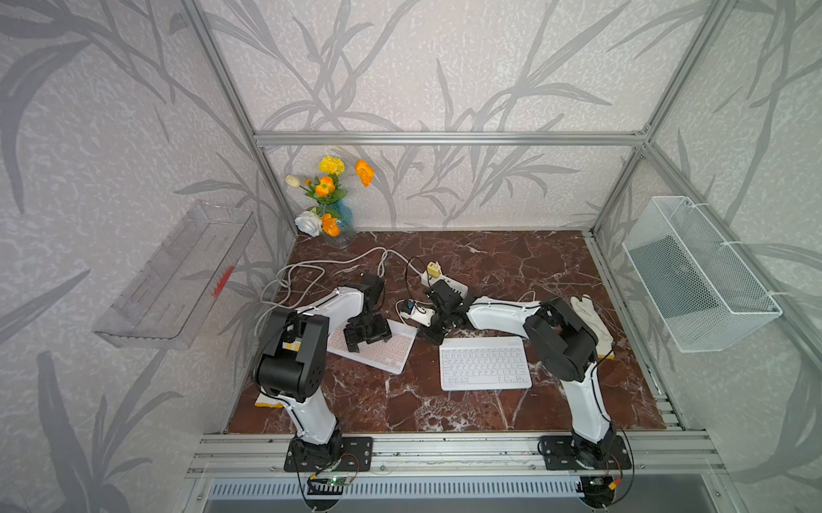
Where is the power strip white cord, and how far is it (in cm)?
(374, 248), 116.3 cm
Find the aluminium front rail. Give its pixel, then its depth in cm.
(656, 454), 76.5 cm
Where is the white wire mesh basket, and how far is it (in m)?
(715, 313), 0.614 m
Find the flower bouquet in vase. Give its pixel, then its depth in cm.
(330, 218), 90.4 cm
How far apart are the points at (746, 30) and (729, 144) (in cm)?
23.4
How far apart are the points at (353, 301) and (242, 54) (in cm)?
69.9
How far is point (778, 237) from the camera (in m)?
0.62
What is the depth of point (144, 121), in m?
0.62
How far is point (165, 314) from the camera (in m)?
0.63
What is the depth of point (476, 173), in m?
1.09
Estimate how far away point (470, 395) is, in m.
0.84
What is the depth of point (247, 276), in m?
0.97
